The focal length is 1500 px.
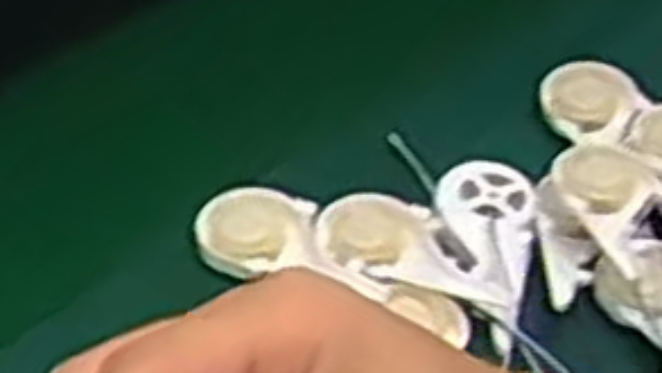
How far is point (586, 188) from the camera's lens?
2.065 ft

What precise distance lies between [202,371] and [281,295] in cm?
2.3

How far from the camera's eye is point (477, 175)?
0.651m

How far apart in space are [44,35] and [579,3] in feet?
5.084

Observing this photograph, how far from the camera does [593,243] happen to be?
0.616 m

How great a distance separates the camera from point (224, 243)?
62.6cm

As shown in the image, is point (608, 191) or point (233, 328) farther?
point (608, 191)

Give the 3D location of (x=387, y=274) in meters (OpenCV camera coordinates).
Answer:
(0.023, 0.036, 0.612)

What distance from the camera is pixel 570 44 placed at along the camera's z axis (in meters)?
1.106

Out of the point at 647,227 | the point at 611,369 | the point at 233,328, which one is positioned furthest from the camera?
the point at 647,227

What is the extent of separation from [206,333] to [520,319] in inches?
12.11

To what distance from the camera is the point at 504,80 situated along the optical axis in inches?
43.52

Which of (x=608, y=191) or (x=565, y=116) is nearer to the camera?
(x=608, y=191)

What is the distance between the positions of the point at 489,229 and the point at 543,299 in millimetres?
41

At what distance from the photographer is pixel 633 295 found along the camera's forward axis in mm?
611

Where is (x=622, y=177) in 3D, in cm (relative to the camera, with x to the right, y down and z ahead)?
(12.4, -0.4, 63.1)

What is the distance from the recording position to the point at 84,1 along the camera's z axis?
243.9 cm

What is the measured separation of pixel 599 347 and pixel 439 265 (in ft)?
0.239

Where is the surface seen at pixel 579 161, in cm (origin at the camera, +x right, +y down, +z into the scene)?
(10.8, -1.1, 65.0)

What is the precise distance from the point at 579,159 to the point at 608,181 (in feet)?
0.082

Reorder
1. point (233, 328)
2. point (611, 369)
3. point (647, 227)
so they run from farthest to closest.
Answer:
point (647, 227) → point (611, 369) → point (233, 328)

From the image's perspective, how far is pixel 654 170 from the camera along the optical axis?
0.637 meters

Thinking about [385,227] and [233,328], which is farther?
[385,227]
